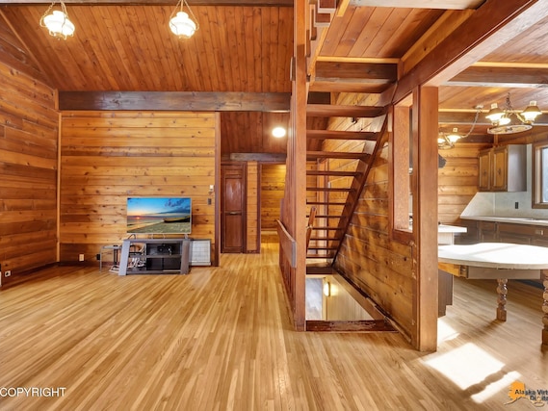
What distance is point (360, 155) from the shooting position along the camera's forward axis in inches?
135

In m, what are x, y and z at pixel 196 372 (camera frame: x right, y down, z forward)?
(-0.53, 1.15, 1.93)

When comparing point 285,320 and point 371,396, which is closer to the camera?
point 371,396

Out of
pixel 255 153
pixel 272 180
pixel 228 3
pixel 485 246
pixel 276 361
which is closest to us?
pixel 276 361

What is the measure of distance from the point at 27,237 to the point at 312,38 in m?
5.25

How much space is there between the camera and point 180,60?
4.70 metres

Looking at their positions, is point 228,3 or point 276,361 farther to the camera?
point 228,3

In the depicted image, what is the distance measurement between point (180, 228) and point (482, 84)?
4562 millimetres

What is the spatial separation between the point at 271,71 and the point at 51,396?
4.98m

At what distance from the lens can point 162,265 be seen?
499 centimetres

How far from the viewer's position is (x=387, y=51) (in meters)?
2.49

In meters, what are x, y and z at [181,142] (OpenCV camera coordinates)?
(-1.76, -1.19, 5.31)

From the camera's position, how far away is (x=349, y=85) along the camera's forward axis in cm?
292

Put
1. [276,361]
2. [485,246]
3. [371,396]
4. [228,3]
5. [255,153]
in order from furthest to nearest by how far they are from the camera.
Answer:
[255,153] > [228,3] > [485,246] > [276,361] > [371,396]

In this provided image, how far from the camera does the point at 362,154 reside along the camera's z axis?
3420mm

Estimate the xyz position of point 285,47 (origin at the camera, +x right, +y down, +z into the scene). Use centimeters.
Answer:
(18, -255, 453)

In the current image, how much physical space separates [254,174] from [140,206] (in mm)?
3024

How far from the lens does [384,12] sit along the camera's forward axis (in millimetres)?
1958

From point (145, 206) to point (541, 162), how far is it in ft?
22.0

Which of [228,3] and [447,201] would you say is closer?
[228,3]

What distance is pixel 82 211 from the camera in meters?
5.24

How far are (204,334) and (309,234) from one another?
5.16 ft

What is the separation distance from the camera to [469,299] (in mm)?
3611
